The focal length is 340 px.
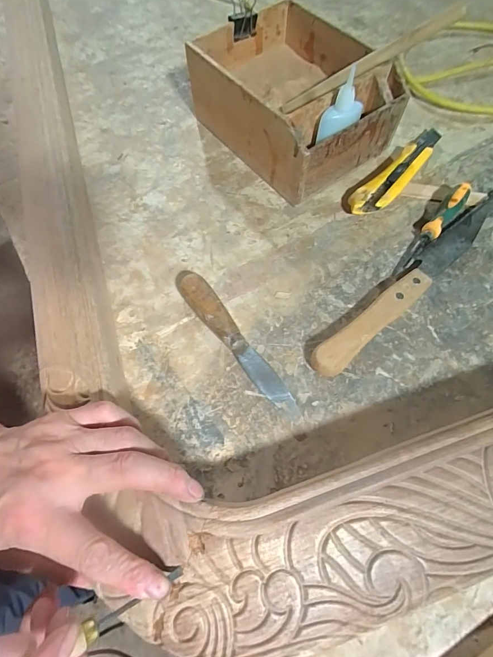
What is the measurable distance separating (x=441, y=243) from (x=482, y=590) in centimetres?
30.0

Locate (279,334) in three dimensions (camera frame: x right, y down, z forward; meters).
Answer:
(0.031, 0.006, 0.320)

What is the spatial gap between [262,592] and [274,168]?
0.381m

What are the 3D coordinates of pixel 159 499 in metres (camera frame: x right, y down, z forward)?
(-0.057, 0.113, 0.222)

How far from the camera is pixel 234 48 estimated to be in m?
0.411

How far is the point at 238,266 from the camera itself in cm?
35.3

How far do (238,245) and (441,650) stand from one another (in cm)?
36.2

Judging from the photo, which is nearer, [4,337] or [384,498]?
[384,498]

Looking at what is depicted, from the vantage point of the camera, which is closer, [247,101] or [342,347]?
[342,347]

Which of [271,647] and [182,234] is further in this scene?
[182,234]

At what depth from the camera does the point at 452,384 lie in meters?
0.302

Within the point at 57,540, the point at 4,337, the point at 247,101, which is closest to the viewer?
the point at 57,540

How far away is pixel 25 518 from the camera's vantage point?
0.185 m

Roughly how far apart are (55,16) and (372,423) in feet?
2.592

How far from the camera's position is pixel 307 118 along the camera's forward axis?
0.335m

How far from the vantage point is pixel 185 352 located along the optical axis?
12.26 inches

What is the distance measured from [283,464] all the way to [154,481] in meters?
0.108

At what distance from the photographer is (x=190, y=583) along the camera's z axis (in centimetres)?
21.0

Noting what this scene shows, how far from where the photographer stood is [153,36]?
1.796 feet

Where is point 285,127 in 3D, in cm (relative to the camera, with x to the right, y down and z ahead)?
(3.7, -18.9, 32.1)

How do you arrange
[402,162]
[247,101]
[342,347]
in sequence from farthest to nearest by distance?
[402,162], [247,101], [342,347]

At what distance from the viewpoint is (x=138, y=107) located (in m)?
0.466

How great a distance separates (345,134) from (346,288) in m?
0.153
